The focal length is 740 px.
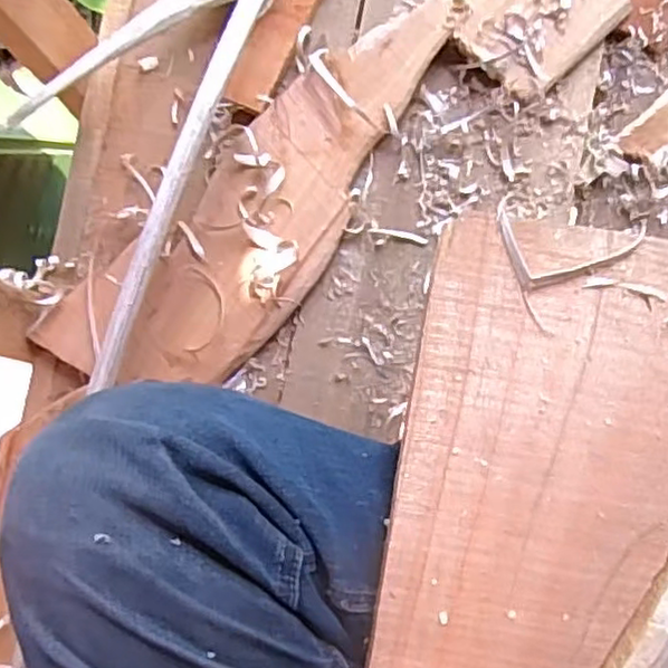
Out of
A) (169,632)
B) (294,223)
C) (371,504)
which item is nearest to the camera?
(169,632)

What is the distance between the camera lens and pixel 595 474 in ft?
1.06

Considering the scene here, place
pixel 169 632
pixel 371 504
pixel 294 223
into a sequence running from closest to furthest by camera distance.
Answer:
1. pixel 169 632
2. pixel 371 504
3. pixel 294 223

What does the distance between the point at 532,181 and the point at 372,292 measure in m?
0.14

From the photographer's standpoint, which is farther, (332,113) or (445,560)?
(332,113)

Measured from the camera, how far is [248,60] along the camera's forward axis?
551 mm

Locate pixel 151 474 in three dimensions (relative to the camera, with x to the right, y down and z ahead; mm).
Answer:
(-74, 58, 304)

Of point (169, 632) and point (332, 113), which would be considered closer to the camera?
point (169, 632)

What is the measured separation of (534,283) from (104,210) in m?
0.35

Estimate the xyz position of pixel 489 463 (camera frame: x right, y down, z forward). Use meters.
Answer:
(0.071, 0.058, 0.327)

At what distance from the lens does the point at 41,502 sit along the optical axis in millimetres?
307

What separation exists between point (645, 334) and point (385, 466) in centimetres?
14.0

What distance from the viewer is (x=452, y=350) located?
1.137ft

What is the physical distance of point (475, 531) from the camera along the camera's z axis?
31.6 centimetres

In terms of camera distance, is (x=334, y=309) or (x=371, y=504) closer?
(x=371, y=504)

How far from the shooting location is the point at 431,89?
1.806ft

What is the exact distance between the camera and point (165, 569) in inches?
11.70

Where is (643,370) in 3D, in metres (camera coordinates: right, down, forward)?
(0.147, 0.017, 0.341)

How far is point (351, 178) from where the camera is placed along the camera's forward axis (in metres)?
0.54

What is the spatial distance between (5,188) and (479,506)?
88.8cm

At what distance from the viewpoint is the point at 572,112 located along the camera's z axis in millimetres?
532

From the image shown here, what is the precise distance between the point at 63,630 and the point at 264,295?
276 mm

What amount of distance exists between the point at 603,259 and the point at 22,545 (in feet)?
0.97
